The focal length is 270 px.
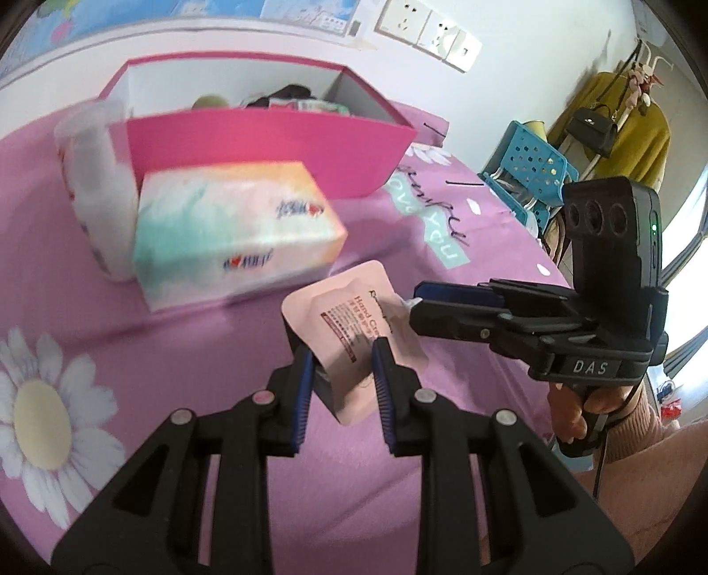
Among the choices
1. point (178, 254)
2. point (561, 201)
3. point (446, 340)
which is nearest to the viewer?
point (178, 254)

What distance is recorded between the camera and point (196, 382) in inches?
5.14

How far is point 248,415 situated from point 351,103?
0.347 metres

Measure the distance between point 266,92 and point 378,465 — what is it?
0.396 meters

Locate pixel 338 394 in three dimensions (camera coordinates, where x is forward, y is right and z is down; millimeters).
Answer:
(116, -2, 53)

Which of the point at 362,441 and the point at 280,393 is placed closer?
the point at 280,393

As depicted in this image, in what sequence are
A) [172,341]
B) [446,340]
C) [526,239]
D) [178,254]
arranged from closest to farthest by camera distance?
[178,254], [172,341], [446,340], [526,239]

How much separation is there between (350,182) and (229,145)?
128 mm

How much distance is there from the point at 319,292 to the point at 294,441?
7.8 cm

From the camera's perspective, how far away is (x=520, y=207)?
690mm

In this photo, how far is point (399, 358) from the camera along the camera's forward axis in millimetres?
140

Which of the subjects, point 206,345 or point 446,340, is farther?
point 446,340

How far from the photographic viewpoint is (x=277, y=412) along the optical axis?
74 millimetres

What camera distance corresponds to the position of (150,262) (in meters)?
0.109

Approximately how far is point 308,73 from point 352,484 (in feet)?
1.362

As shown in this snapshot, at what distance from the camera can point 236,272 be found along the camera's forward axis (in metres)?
0.145

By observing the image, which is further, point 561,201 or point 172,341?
point 561,201

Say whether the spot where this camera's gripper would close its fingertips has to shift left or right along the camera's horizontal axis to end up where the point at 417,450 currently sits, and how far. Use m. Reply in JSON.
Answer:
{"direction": "right", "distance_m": 0.022}

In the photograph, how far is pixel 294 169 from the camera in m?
0.188

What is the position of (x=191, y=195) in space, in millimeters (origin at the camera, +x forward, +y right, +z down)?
(134, -88, -48)

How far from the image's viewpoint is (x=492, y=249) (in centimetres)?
32.3

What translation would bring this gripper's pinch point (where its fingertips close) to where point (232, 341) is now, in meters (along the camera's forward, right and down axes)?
(0.022, -0.067, 0.004)

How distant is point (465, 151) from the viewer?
65.4 cm

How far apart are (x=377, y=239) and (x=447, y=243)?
0.096 meters

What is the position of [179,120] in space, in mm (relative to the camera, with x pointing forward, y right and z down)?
(125, -101, -97)

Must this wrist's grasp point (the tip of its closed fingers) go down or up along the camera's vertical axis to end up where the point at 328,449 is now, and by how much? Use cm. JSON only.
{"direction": "down", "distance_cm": 6.3}

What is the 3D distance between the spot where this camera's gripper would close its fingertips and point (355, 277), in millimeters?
41
